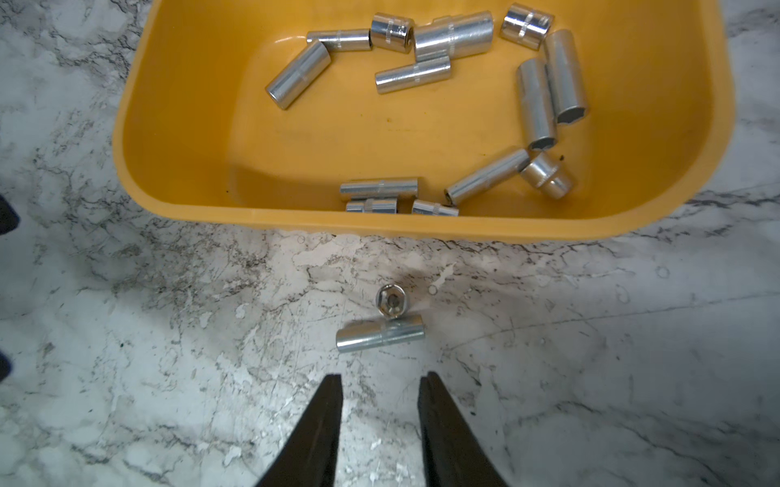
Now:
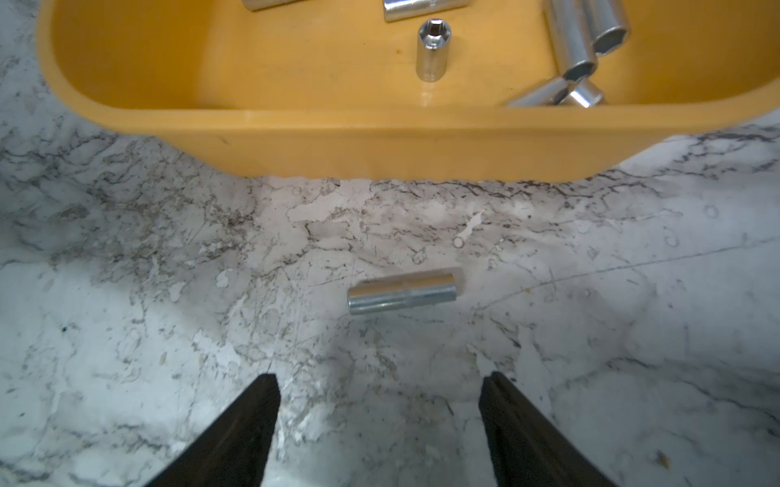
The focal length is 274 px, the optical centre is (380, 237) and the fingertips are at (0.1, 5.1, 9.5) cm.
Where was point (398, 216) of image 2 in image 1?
[382, 265]
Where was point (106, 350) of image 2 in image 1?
[152, 364]
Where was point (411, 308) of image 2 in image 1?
[389, 345]
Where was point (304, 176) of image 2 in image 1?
[306, 231]
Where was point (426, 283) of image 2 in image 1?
[401, 327]
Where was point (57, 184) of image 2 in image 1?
[119, 227]
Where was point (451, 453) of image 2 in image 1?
[417, 471]
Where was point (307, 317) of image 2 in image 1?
[305, 347]
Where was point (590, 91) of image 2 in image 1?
[548, 163]
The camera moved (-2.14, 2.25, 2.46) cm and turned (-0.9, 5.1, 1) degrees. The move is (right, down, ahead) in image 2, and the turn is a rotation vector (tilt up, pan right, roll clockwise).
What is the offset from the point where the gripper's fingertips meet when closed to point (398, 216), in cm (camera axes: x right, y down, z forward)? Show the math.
Match in image 1: (382, 265)
Lens distortion: small, but non-square pixels can throw off triangulation
Depth by eye ≈ 13.6 cm
Right of the camera = (x − centre x) × depth ÷ focal length = (398 − 380) × 13.6 ÷ 274 = 0.9 cm
Down from the camera = (y − centre y) × depth ÷ focal length = (216 − 237) × 13.6 ÷ 274 = -1.0 cm
Offset = (right, down, depth) − fingertips = (0.9, -1.0, 13.6) − (0.1, 5.1, 9.5) = (0.8, -6.1, 4.1) cm
Between the fingers? no
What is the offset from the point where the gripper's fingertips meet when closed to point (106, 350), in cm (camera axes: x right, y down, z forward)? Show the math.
Match in image 1: (152, 364)
Lens distortion: small, but non-square pixels can throw off triangulation
Depth by eye ≈ 13.6 cm
Right of the camera ≈ -13.7 cm
Down from the camera ≈ 5.3 cm
Offset = (right, down, depth) − fingertips = (-13.7, 5.3, 13.6) − (0.1, 5.1, 9.5) = (-13.8, 0.2, 4.1) cm
Between the fingers? no
